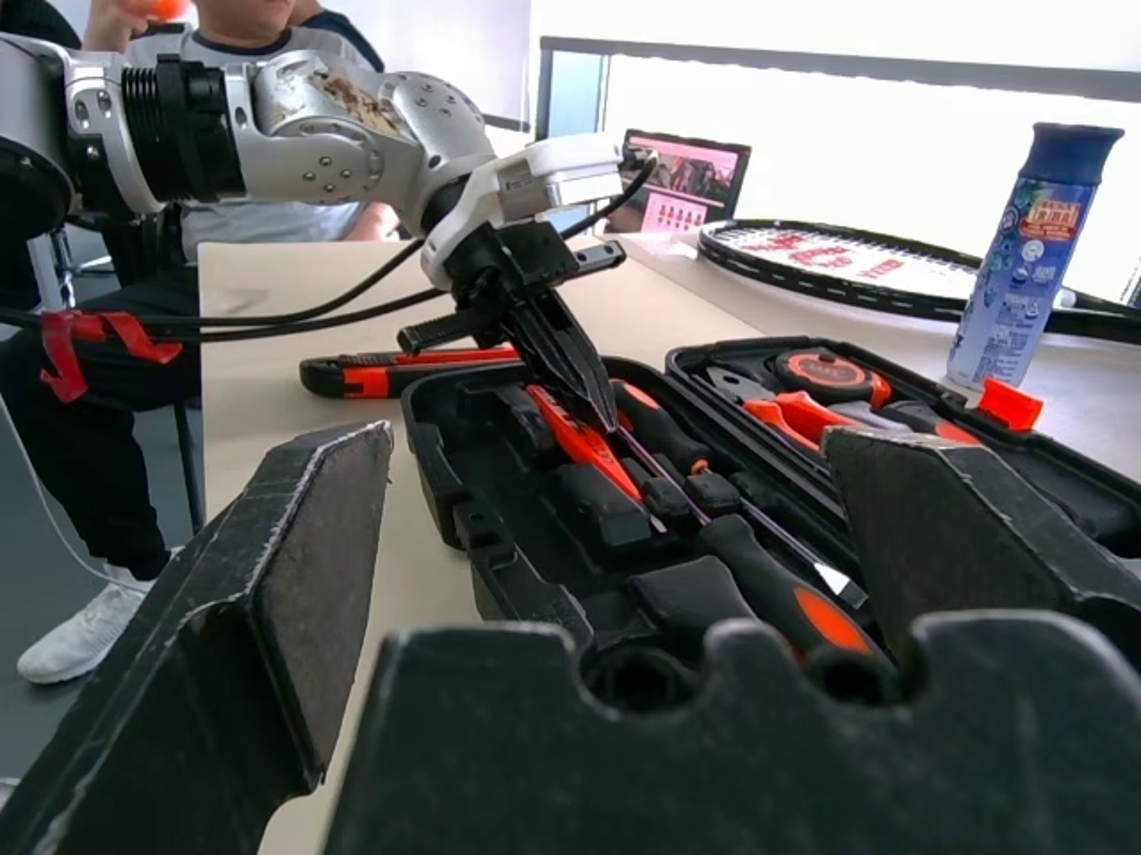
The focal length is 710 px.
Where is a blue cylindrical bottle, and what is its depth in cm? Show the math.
Pixel: (1043, 218)
Opposite edges: (995, 239), (1065, 267)
Apparent size = sqrt((1065 - 995)^2 + (267 - 239)^2) = 75 px
Real size: about 4.5 cm
Distance = focal length * real size / apparent size = 710 * 4.5 / 75 = 42.6 cm
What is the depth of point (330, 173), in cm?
31.7
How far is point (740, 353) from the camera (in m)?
0.415
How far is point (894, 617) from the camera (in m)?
0.085
